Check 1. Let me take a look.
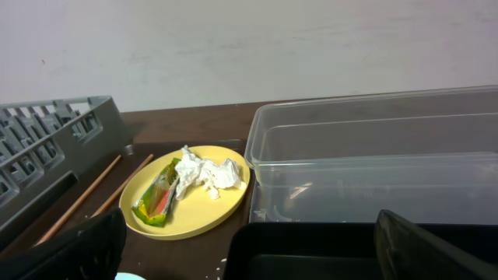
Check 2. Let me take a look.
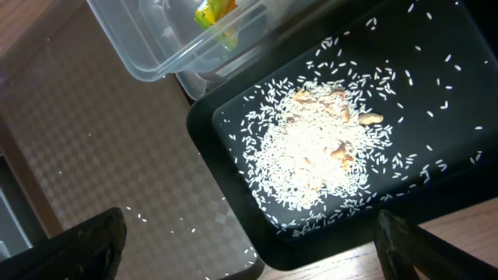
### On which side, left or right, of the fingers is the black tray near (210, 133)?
Going by the photo, left.

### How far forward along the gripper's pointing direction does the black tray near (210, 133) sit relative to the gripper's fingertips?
182 millimeters more.

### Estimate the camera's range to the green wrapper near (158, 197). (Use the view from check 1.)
I'd estimate 346 millimeters.

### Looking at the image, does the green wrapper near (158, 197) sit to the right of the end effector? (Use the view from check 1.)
nope

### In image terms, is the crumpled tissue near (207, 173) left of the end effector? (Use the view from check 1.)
yep

